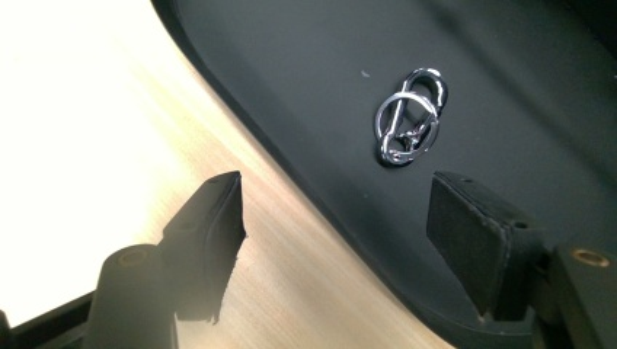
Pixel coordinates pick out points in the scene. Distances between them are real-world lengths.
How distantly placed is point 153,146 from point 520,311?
6.41 inches

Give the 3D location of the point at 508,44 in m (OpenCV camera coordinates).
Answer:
(0.098, -0.063, 0.153)

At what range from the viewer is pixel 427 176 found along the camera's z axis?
6.17 inches

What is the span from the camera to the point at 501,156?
15.5 centimetres

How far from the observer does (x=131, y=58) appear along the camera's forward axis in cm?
16.2

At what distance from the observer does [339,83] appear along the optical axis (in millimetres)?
157

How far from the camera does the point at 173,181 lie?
16.1 cm

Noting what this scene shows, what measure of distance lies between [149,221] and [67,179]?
48 millimetres

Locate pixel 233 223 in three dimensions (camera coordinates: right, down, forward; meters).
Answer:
(-0.021, 0.014, 0.091)

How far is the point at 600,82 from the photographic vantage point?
0.151 metres

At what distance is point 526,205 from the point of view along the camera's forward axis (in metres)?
0.155

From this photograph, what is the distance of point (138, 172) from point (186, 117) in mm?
38

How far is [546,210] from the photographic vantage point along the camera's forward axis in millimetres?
154

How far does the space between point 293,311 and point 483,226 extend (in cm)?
11.6

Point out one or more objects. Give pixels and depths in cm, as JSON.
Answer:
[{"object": "pale wooden table", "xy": [88, 109], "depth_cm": 16.3}, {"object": "black oval tray", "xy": [290, 66], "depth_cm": 15.8}]
